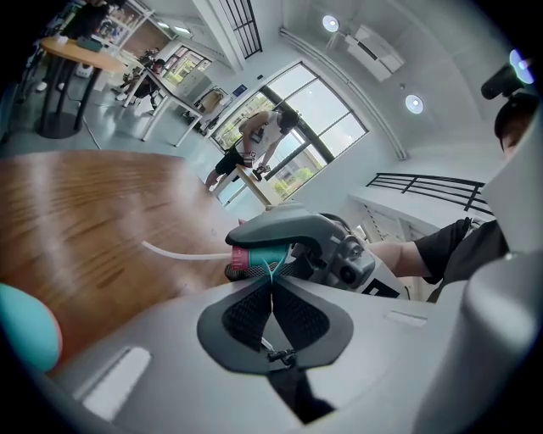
Compute the depth of the spot at pixel 382,171 in camera coordinates. A rough figure will do. Say it as you would aloud.
three hundred thirty-three centimetres
Compute the depth of the spot at pixel 273,169 in camera coordinates. A rough figure will do. Say it as you would aloud.
three hundred ninety-nine centimetres
Compute the depth of the spot at pixel 248,128 in camera coordinates. A rough figure will do. Say it as you would aloud.
one hundred eighteen centimetres
Compute the depth of the spot at pixel 360,188 in camera coordinates. A rough figure will do. Say it as you would aloud.
three hundred forty-six centimetres
Compute the depth of the spot at pixel 384,278 in camera coordinates. A rough figure will do. Say it as you would aloud.
ten centimetres
Compute the depth of the spot at pixel 202,225 in camera coordinates. A rough figure will do. Say it as you would aloud.
thirty-six centimetres
Between the spot at pixel 273,169 and the spot at pixel 183,277, what's the distance? A rough figure will do. Say it as you would aloud.
four hundred ten centimetres
